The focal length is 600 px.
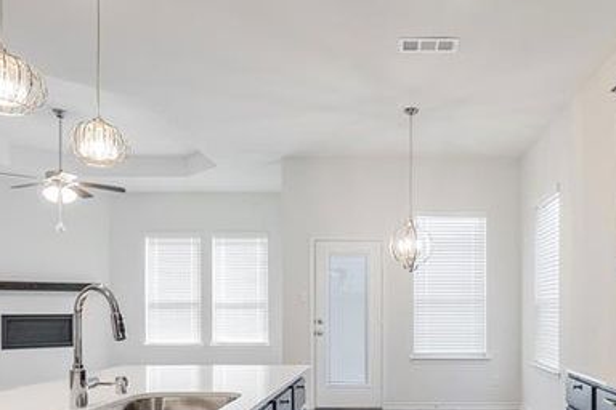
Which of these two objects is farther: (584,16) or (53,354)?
(53,354)

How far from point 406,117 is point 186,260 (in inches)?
183

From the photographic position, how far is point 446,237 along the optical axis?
6.98m

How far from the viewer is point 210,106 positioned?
5.60 m

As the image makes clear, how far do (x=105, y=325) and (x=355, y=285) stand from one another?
415cm

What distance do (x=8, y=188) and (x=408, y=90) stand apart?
19.3 ft

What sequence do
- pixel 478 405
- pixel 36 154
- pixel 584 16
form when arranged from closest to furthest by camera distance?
pixel 584 16 → pixel 478 405 → pixel 36 154

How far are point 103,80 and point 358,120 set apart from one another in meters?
2.20

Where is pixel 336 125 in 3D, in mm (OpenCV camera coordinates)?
(309, -727, 6025)

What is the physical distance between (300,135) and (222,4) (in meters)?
2.71

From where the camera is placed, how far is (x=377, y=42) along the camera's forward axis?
4.16m

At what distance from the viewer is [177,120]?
239 inches

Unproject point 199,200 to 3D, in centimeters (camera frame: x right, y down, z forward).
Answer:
(-154, 1, 922)

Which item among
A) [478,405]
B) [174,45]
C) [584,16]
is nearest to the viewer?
[584,16]

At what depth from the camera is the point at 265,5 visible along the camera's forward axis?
12.2ft

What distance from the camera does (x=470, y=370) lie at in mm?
6650

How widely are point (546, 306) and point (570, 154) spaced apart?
1.69 m

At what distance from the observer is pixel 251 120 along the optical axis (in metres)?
5.96

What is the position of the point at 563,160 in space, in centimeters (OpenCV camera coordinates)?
(230, -38, 525)

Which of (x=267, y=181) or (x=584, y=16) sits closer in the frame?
(x=584, y=16)

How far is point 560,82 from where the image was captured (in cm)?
467

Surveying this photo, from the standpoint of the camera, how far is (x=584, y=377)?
276cm

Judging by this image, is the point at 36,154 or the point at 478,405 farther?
the point at 36,154
